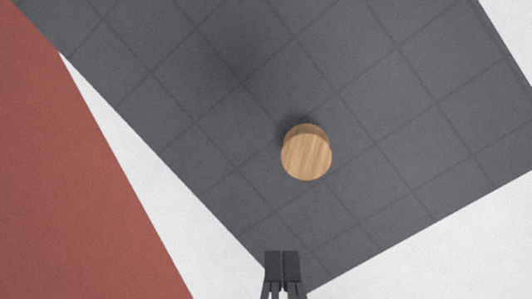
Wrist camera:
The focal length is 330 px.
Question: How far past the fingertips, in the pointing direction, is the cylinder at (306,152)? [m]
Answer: I'd say 0.101 m.

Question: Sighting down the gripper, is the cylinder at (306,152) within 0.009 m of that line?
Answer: No

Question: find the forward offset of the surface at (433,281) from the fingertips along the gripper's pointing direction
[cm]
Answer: 9.9 cm more.

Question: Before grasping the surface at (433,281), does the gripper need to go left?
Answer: No

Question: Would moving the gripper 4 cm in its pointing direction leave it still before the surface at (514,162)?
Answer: Yes

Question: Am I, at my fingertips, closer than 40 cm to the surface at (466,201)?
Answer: Yes

